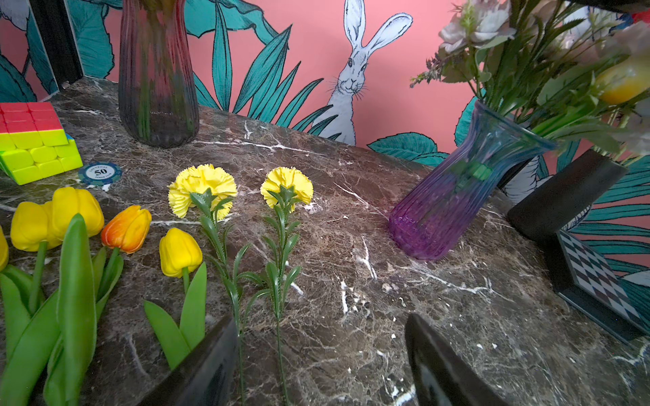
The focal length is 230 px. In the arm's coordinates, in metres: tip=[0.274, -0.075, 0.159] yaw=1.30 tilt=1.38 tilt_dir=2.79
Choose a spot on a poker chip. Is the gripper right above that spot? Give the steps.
Poker chip: at (100, 172)
Going straight down, the gripper lands: below the picture
Gap right in the picture ≈ -0.231 m
Gap up in the picture ≈ 0.193 m
Picture right, in the arm's axes = (cos(yaw), sin(yaw)) = (cos(1.30), sin(1.30)) = (0.267, 0.964)
Picture up, in the arm's axes = (-sin(yaw), cos(yaw)) = (-0.964, 0.267)
Move = gap right × picture right + gap up × picture up = -0.231 × (0.267, 0.964) + 0.193 × (-0.964, 0.267) = (-0.248, -0.171) m
New position = tip + move = (0.274, -0.075) + (-0.248, -0.171) = (0.026, -0.246) m
Length of the move = √((-0.248)² + (-0.171)²) = 0.301 m
Lined up (within 0.02 m)? 0.301 ≥ 0.02, so no
